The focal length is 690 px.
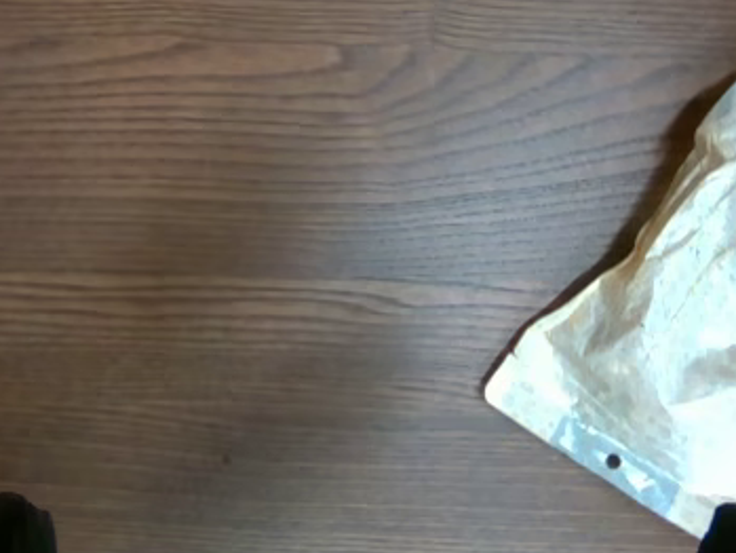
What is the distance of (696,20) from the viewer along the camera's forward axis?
14.39 inches

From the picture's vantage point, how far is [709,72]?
36.6 cm

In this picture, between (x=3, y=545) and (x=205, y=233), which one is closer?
(x=3, y=545)

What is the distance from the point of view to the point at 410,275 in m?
0.363

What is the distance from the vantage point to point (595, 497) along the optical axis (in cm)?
36.6

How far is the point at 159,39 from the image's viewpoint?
360 mm

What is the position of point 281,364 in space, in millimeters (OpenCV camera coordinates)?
(-46, 46, 362)

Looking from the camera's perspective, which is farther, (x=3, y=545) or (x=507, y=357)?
(x=507, y=357)

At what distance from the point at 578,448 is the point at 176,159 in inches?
10.19

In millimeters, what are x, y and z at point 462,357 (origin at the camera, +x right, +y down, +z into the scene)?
(50, 43, 364)

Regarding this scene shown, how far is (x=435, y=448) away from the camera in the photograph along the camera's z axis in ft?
1.194

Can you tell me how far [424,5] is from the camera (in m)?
0.363

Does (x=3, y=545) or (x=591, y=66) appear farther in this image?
(x=591, y=66)

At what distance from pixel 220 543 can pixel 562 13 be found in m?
0.335

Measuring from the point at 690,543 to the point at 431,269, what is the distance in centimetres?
20.6

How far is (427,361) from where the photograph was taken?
0.364 m

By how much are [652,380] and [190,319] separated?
0.235m

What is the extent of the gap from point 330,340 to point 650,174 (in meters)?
0.192

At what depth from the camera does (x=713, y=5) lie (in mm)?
366

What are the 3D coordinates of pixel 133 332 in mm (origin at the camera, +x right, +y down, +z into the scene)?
(-123, 30, 361)

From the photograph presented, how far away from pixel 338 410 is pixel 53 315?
0.519ft
